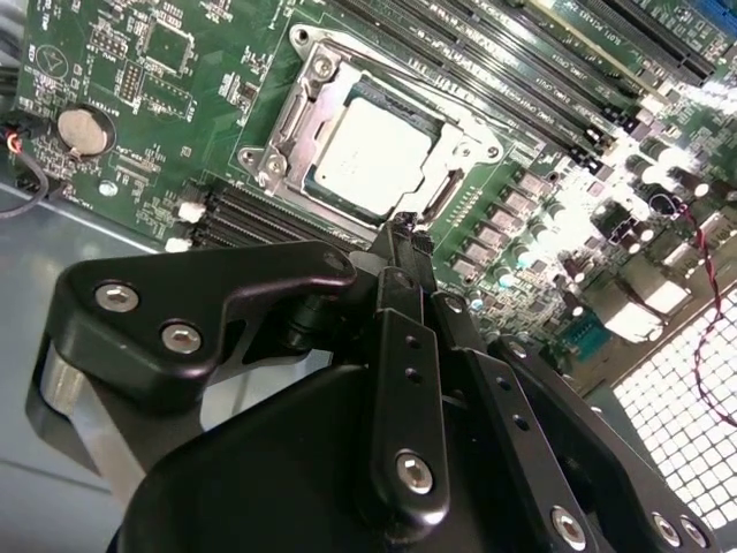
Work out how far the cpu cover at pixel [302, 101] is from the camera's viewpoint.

18.6 centimeters

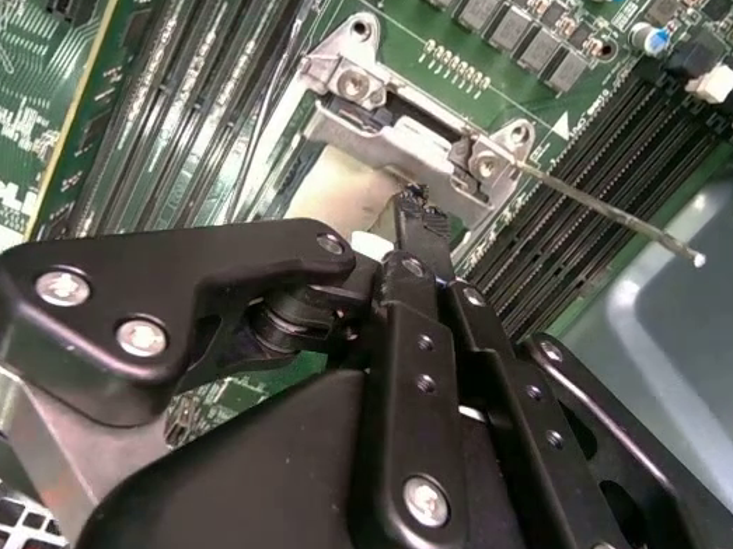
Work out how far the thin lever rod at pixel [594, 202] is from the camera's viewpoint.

12.9 centimeters

